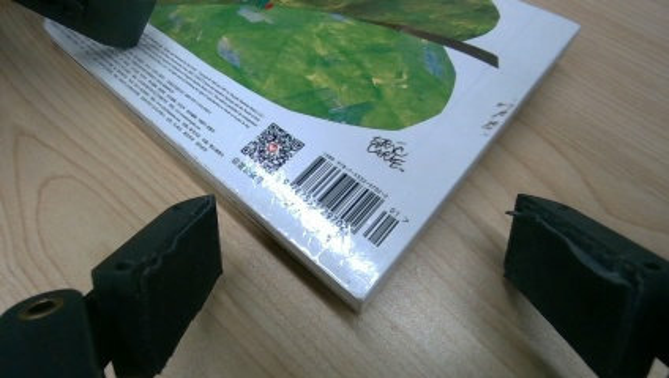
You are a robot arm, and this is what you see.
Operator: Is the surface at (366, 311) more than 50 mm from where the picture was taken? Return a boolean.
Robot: true
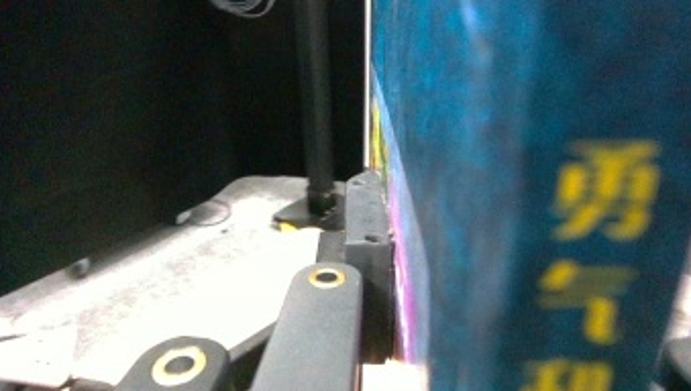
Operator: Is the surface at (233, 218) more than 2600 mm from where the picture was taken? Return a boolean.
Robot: false
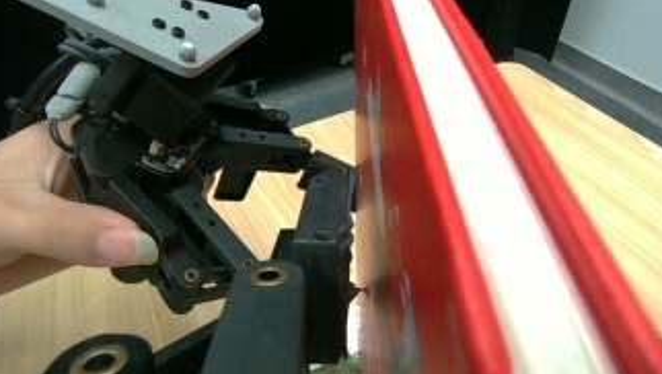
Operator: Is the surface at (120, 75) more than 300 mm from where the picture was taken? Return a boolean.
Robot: false
